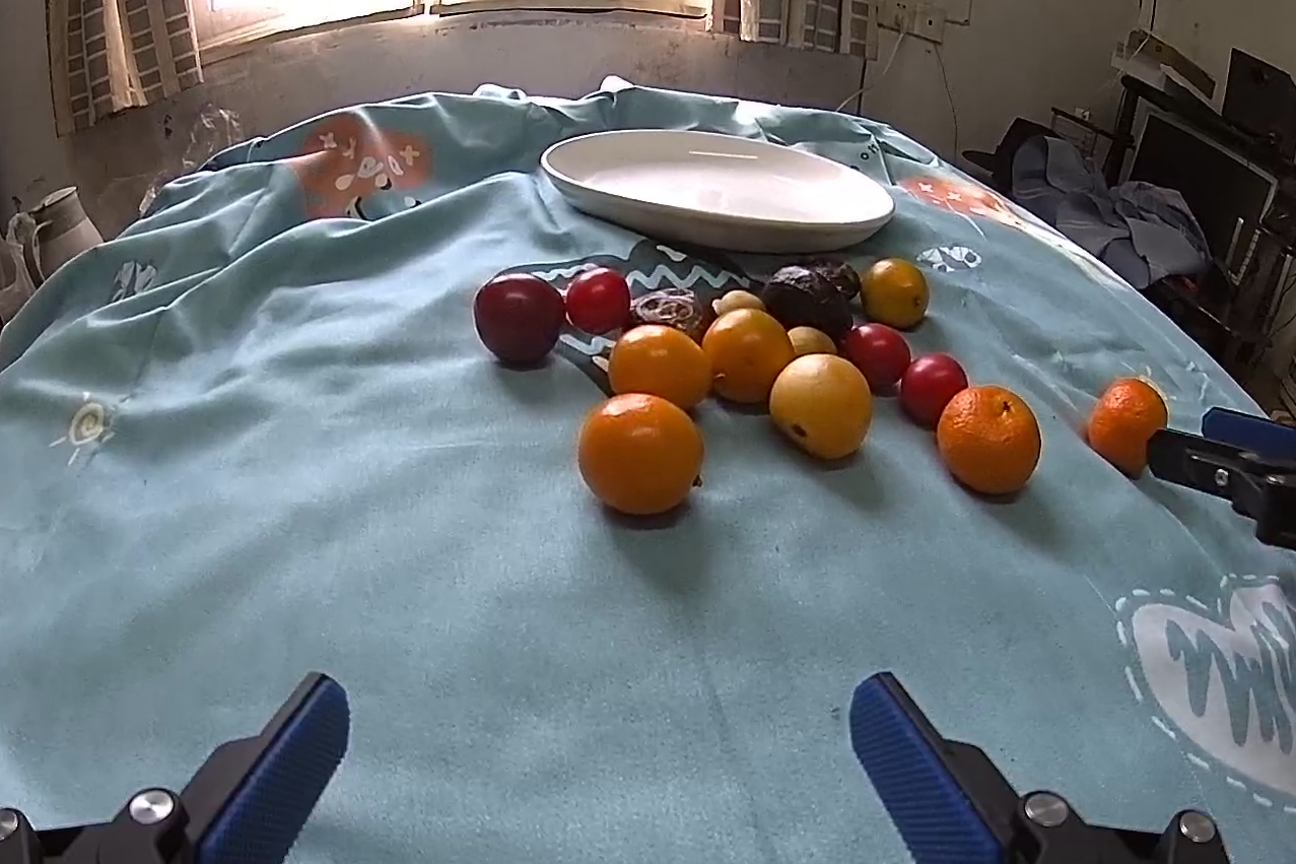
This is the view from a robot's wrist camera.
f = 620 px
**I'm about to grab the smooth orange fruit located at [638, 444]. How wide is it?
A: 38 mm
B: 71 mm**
A

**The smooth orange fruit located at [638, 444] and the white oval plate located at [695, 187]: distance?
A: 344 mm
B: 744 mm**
A

